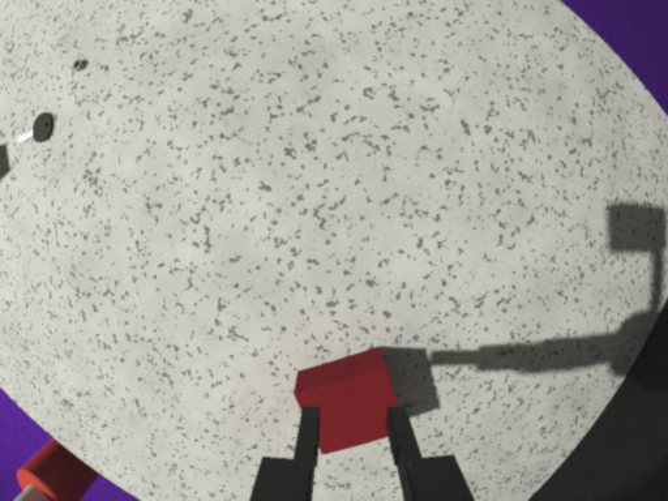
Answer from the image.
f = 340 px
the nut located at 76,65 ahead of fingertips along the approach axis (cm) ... 7.0
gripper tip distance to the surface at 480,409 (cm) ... 15.4
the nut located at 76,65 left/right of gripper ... left
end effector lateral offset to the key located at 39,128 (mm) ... 270 left
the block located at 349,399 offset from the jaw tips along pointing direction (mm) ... 49
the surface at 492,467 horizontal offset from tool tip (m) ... 0.142 right
